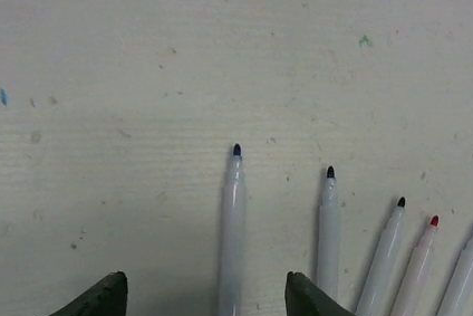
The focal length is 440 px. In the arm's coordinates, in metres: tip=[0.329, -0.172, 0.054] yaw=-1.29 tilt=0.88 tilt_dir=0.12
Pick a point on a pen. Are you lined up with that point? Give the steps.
Pen: at (233, 191)
Going straight down, the gripper lands at: (199, 268)
Error right in the image ~ 0.015 m
Error up in the image ~ 0.033 m
Image right, in the arm's axes = (cos(yaw), sin(yaw)) = (cos(-1.29), sin(-1.29)) = (0.277, -0.961)
Image up, in the arm's axes = (-sin(yaw), cos(yaw)) = (0.961, 0.277)
Move = error right * image right + error up * image up = 0.015 * (0.277, -0.961) + 0.033 * (0.961, 0.277) = (0.036, -0.005) m
Target = tip + move = (0.329, -0.172) + (0.036, -0.005) = (0.365, -0.177) m
Length of the move = sqrt(0.036**2 + (-0.005)**2) = 0.036 m
Lined up (within 0.02 m)? 0.036 >= 0.02, so no
